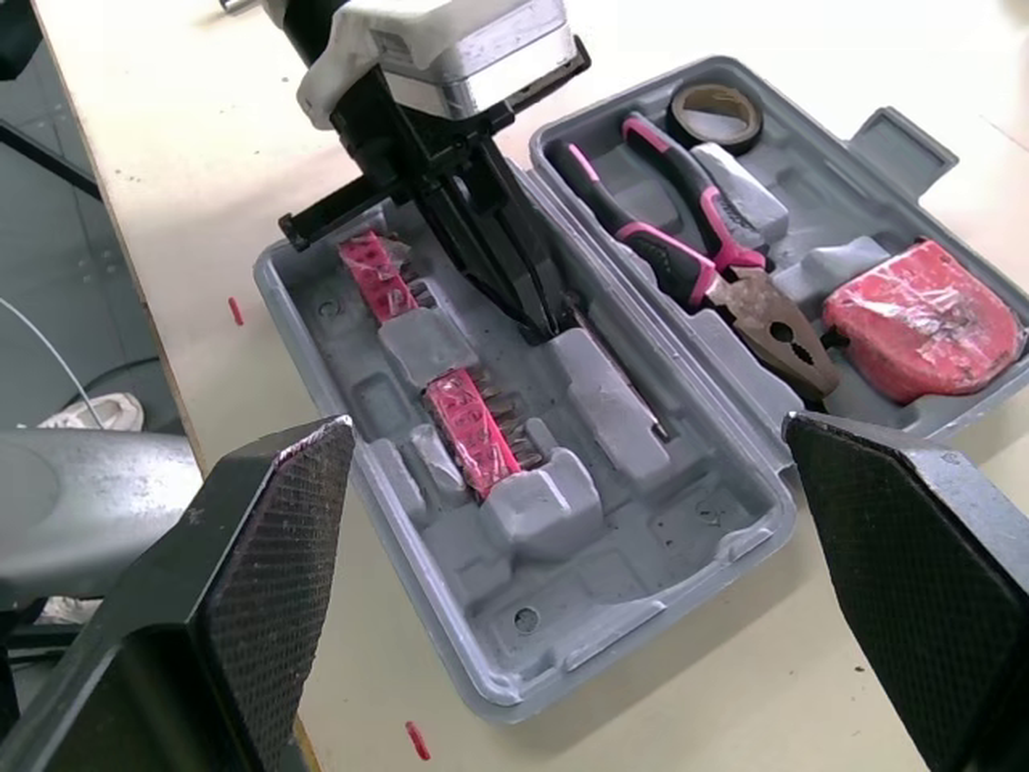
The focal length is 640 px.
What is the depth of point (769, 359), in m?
0.23
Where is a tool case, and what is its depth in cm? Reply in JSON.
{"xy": [537, 583], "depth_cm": 20.3}
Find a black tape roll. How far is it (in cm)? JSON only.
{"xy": [716, 113], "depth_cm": 29.6}
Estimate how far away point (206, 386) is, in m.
0.26
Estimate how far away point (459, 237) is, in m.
0.22
